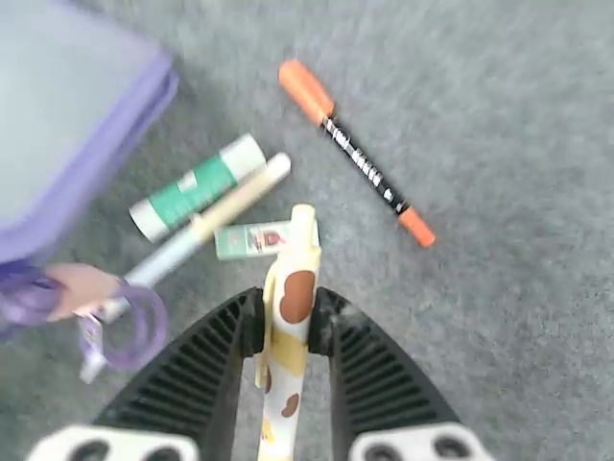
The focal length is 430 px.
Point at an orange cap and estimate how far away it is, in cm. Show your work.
Location: (299, 82)
Endpoints: (283, 63), (329, 116)
Size in the image = sqrt((329 - 283)**2 + (116 - 63)**2) = 70 px
Physical size ~ 4.2 cm
Depth = focal length * physical size / size in the image = 430 * 4.2 / 70 = 25.8 cm
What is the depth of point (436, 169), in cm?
27.7
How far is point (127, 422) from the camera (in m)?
0.08
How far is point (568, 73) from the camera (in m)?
0.29
